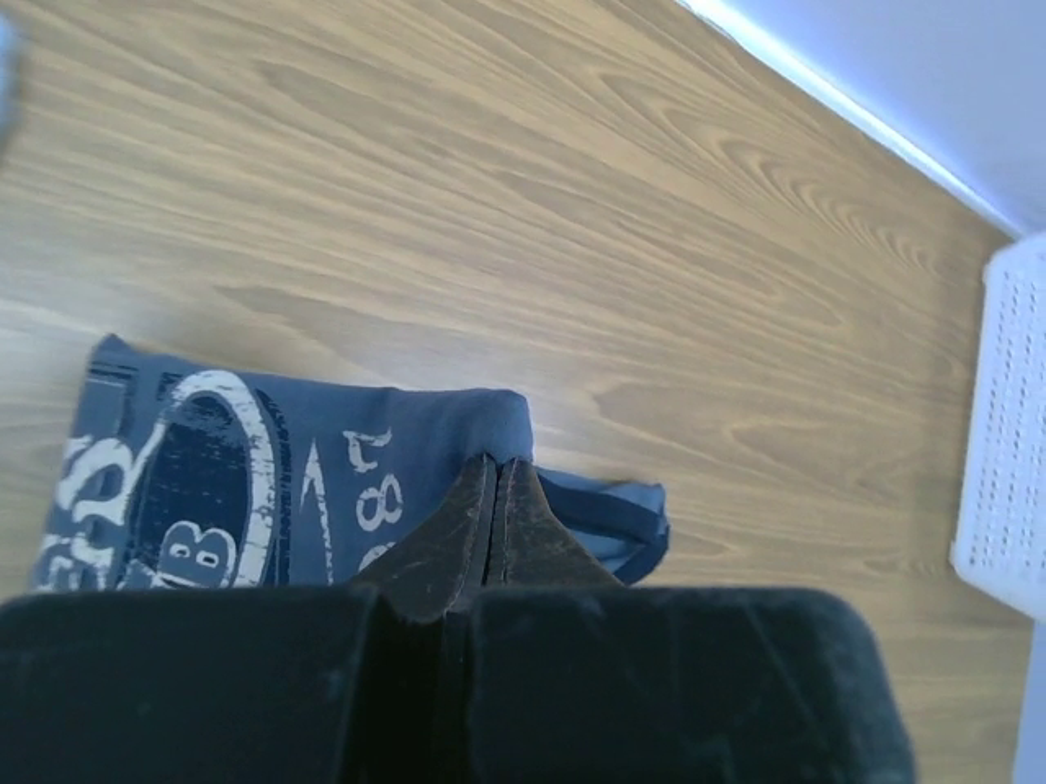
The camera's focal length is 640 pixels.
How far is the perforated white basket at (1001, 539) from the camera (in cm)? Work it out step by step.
Physical size ~ 27.5 cm
Edges: (998, 253), (998, 598)
Size in the image = 598 - 253 = 345 px
Distance = focal length * physical size / size in the image = 640 * 27.5 / 345 = 51.0 cm
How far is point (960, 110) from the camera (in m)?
0.433
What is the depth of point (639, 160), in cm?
35.6
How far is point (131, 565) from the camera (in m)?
0.209
